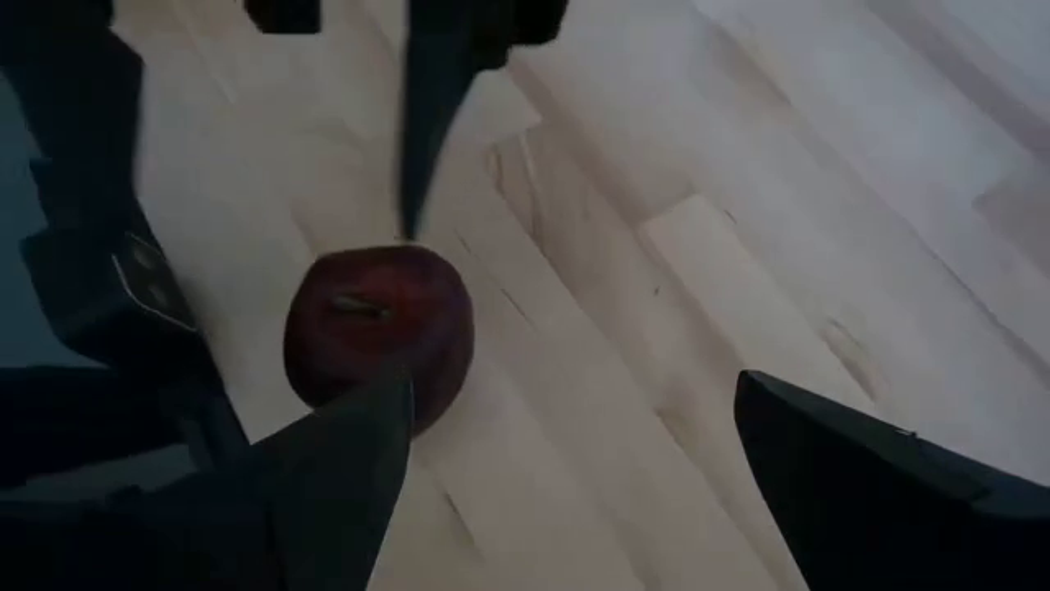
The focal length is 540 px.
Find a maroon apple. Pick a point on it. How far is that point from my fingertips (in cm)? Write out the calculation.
Where the fingertips would meet: pixel (581, 389), depth ≈ 10.9 cm
Maroon apple: pixel (381, 317), depth ≈ 16.4 cm
Ahead = object depth - fingertip depth = 16.4 - 10.9 = 5.5 cm
Right of the fingertips ≈ -5.6 cm
Down from the fingertips ≈ -1.3 cm
Total distance = √(ahead² + right² + down²) = √(5.5² + (-5.6)² + (-1.3)²) = 8.0 cm
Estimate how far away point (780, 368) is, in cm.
24.8
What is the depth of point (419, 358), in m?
0.164
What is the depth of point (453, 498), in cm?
21.2
